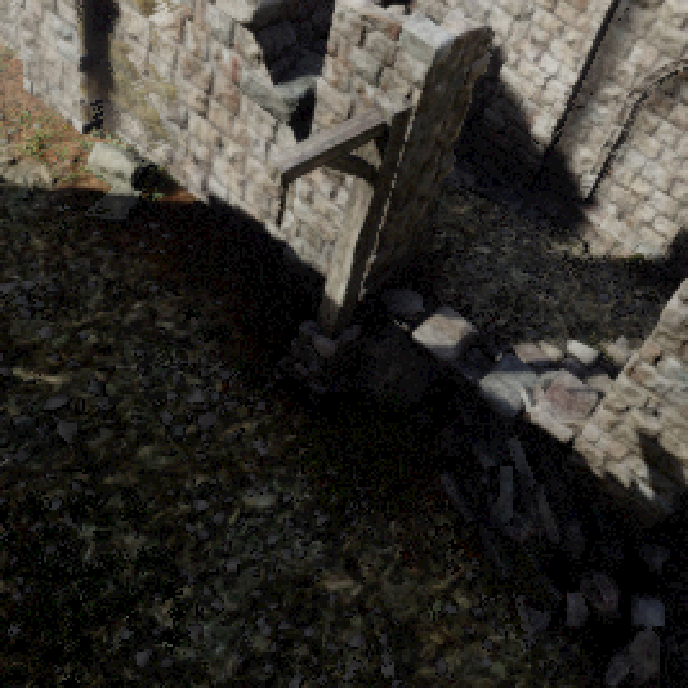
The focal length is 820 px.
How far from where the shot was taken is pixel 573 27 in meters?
12.0

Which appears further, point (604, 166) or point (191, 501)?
point (604, 166)

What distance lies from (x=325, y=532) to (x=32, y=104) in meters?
8.18

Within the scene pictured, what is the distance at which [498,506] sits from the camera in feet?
34.5

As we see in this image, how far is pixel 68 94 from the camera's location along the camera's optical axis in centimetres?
1309

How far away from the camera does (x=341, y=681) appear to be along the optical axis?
941 cm

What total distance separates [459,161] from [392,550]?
7.35 m

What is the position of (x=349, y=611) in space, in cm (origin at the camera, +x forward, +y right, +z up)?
(980, 18, -277)

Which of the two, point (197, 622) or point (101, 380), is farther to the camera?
point (101, 380)

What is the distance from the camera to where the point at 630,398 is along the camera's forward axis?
29.1ft

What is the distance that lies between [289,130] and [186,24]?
76.0 inches

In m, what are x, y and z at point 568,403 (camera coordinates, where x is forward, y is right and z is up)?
(10.65, 2.92, -0.75)

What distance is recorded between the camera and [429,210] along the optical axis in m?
11.0

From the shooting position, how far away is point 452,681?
954 centimetres

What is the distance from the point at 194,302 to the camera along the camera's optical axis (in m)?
11.9

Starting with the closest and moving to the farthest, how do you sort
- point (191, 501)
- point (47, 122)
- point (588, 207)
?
point (191, 501), point (47, 122), point (588, 207)

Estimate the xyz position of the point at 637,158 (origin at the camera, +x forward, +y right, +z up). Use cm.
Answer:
(1333, 506, 317)

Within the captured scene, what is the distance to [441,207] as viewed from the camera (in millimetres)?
13975

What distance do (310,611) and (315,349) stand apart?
111 inches

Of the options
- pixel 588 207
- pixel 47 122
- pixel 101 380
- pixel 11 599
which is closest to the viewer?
pixel 11 599

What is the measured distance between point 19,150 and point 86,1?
98.8 inches

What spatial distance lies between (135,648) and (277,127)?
591 centimetres

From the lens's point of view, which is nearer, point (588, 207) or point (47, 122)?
point (47, 122)
